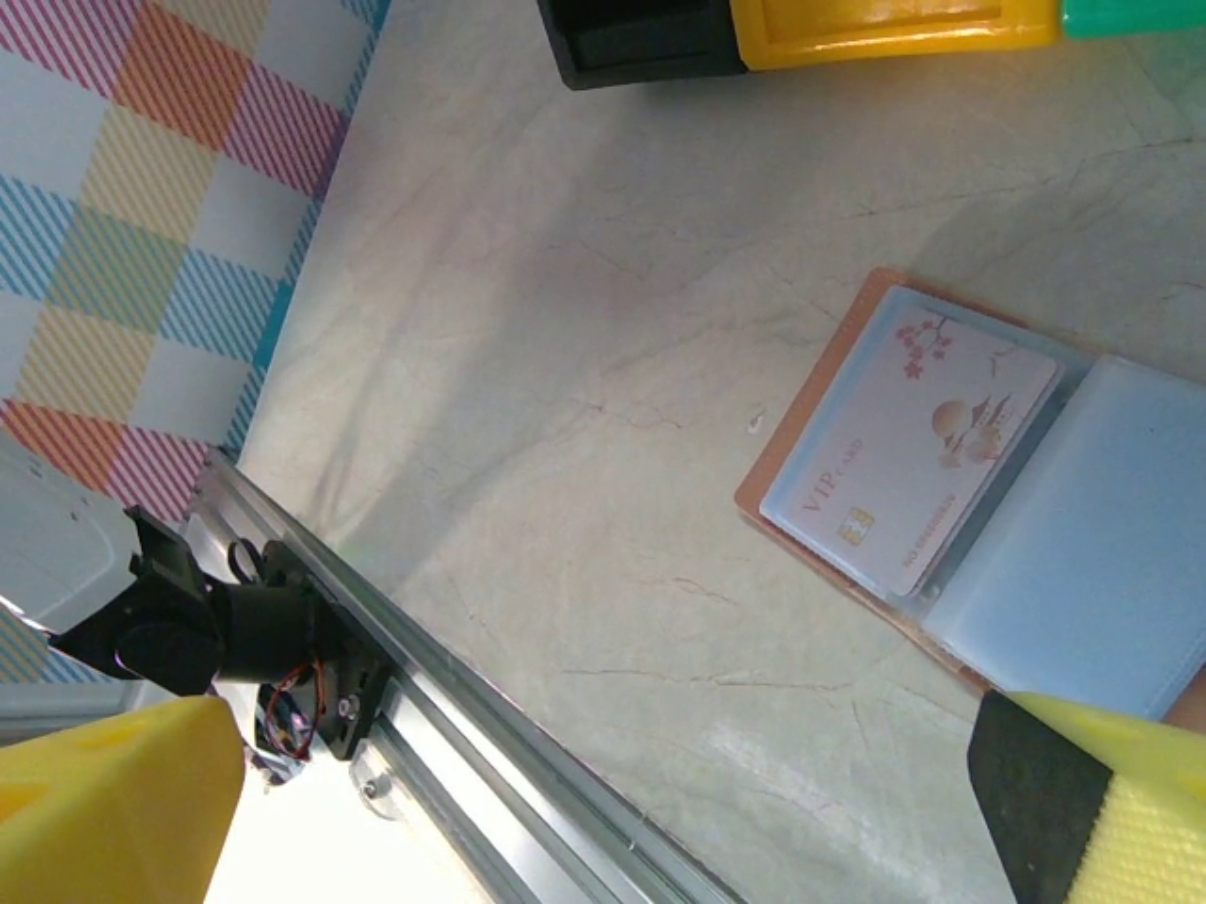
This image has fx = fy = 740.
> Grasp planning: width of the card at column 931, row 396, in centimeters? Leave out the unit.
6.3
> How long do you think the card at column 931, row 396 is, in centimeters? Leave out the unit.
9.1
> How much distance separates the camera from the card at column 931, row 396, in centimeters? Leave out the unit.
24.3
